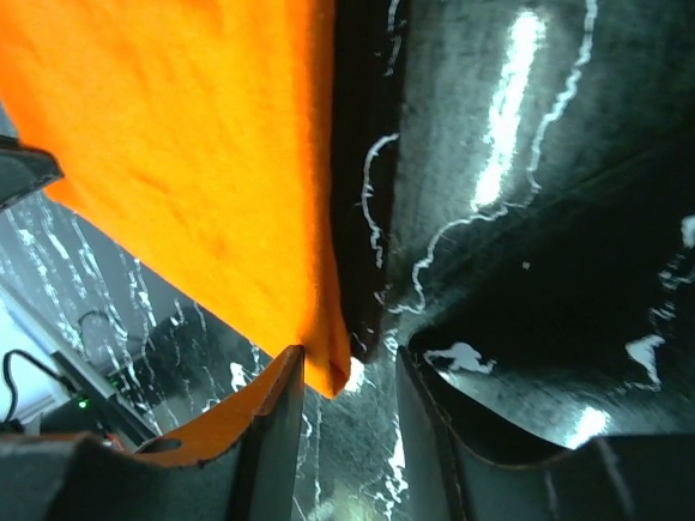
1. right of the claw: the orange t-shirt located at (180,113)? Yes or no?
no
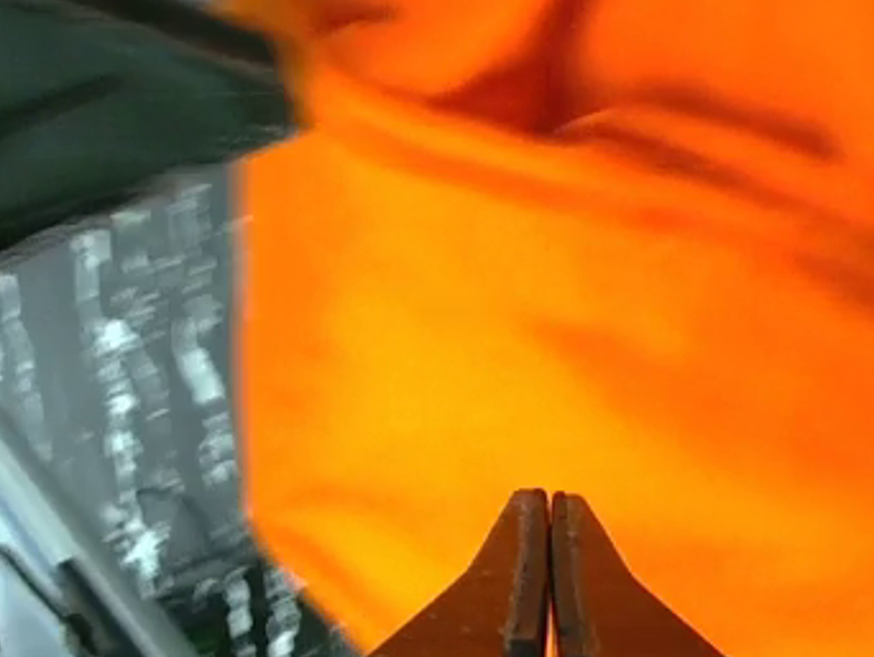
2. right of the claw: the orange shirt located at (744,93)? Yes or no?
yes
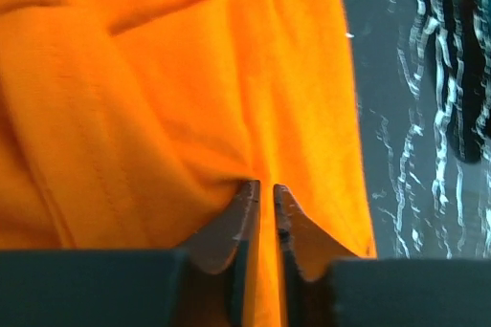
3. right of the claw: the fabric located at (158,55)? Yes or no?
no
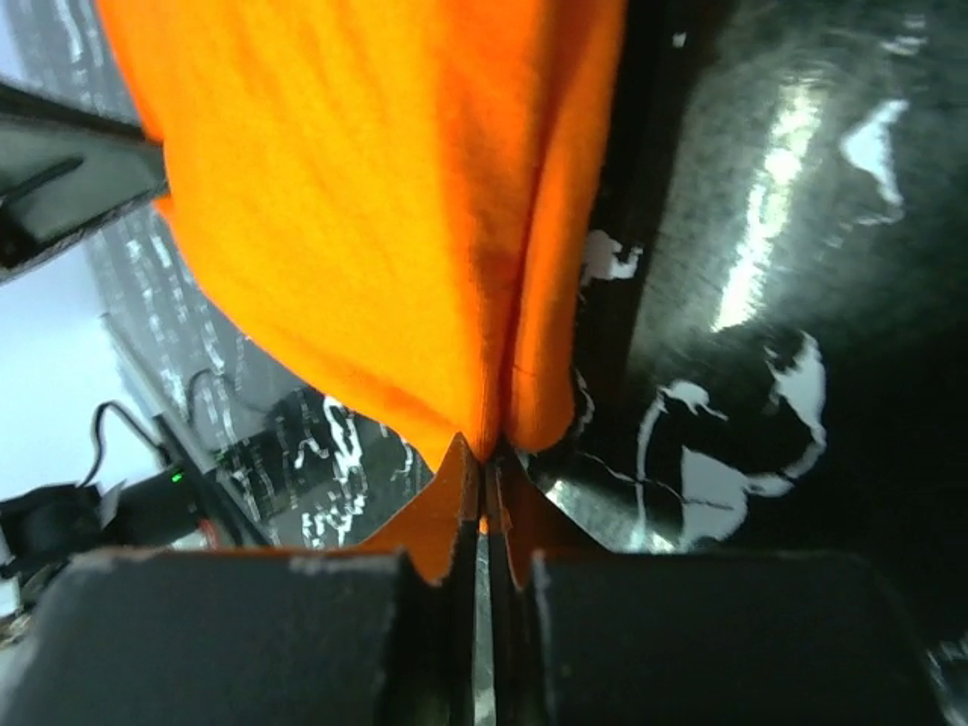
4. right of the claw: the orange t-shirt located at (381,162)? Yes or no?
no
